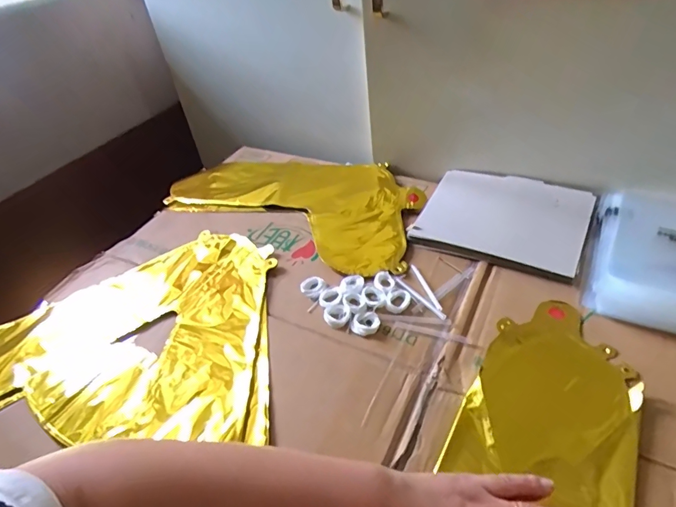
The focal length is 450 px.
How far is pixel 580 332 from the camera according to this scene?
0.453 m

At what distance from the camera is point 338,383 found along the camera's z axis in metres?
0.438

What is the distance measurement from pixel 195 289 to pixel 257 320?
0.344ft

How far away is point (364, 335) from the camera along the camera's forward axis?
0.478 meters

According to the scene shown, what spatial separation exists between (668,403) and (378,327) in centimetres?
26.4

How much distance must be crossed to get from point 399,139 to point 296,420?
454 millimetres

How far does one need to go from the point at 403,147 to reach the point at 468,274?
0.256 metres

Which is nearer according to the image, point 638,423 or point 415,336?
point 638,423

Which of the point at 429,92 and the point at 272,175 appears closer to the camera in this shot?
the point at 429,92

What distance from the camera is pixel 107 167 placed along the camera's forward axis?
0.995 meters

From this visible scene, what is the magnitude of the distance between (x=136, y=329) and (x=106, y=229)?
735 millimetres

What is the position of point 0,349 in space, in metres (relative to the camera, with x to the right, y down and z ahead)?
(-0.393, 0.112, 0.524)

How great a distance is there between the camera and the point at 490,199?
2.030ft

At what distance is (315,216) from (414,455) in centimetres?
36.4

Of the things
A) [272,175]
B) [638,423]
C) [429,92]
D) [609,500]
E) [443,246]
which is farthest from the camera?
[272,175]

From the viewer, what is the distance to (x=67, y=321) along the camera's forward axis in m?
0.540

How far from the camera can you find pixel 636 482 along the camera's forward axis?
0.344m

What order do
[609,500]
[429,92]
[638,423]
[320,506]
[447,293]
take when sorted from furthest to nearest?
1. [429,92]
2. [447,293]
3. [638,423]
4. [609,500]
5. [320,506]

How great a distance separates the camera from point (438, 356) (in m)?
0.450

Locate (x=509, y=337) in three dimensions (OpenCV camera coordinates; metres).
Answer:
(0.170, 0.083, 0.448)

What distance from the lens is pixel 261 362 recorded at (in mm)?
458

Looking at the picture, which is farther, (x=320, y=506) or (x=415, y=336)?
(x=415, y=336)

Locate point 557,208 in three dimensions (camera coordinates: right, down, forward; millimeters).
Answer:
(289, -59, 593)
